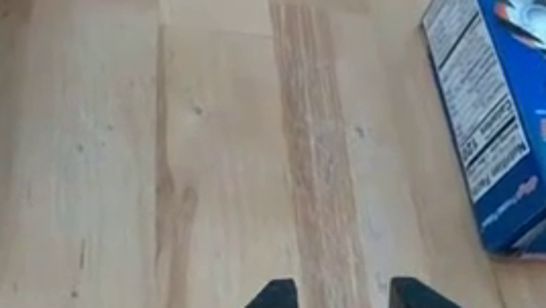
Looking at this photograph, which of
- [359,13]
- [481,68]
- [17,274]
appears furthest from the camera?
[359,13]

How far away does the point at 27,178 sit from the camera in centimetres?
20.7

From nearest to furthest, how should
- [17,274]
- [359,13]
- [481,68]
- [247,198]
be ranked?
[17,274]
[247,198]
[481,68]
[359,13]

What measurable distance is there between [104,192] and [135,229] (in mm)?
16

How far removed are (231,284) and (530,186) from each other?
0.339ft

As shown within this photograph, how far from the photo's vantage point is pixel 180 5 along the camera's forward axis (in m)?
0.27

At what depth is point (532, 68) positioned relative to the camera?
0.24m

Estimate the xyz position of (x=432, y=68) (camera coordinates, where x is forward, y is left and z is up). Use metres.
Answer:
(0.287, -0.069, 0.037)

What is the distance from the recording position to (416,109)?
270mm

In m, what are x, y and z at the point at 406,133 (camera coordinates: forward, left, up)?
(0.261, -0.053, 0.008)

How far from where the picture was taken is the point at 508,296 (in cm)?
22.9

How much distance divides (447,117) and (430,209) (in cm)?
4.8

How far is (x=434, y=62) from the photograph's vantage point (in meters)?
0.28

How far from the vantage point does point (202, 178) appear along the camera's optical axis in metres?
0.22

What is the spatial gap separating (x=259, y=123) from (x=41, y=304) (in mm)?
101

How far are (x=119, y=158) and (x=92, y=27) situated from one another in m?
0.06

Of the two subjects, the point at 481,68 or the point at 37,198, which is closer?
the point at 37,198

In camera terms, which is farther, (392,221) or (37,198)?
(392,221)

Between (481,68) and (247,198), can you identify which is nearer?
(247,198)

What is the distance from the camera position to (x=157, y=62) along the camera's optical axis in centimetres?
24.9

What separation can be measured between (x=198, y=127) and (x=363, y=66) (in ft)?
0.26

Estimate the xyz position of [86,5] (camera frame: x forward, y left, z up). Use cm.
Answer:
(25.6, 7.1, 5.7)

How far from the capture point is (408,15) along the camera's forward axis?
30.4 cm
